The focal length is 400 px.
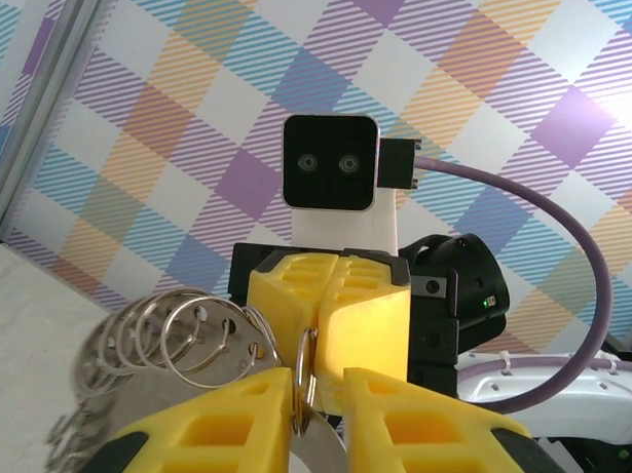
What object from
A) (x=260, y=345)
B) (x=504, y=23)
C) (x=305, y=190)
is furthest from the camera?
(x=504, y=23)

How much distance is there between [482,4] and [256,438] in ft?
2.142

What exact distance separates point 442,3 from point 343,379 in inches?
24.24

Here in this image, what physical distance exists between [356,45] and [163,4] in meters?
0.291

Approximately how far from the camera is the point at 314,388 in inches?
4.01

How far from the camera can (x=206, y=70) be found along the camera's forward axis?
61.2 centimetres

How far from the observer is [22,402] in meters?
0.461

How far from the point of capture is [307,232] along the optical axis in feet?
0.607

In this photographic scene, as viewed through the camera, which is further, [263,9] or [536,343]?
[536,343]

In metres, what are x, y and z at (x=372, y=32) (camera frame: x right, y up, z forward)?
(0.081, 0.294, 0.577)

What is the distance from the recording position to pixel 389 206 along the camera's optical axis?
0.180 meters

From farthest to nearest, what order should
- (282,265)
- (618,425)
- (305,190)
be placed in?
(618,425) > (305,190) > (282,265)

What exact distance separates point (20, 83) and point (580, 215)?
0.873 metres

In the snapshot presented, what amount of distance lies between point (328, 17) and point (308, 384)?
23.45 inches

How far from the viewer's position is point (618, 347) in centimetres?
35.0

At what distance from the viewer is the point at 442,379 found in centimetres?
16.1

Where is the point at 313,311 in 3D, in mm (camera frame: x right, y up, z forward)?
(0, -18, 98)

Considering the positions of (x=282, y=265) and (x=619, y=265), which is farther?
(x=619, y=265)

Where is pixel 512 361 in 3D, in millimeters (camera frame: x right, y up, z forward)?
(150, -96, 307)

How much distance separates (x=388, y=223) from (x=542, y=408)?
0.235 metres

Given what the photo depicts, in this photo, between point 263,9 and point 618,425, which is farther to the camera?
point 263,9

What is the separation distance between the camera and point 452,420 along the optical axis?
67 millimetres

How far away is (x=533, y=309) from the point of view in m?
0.682
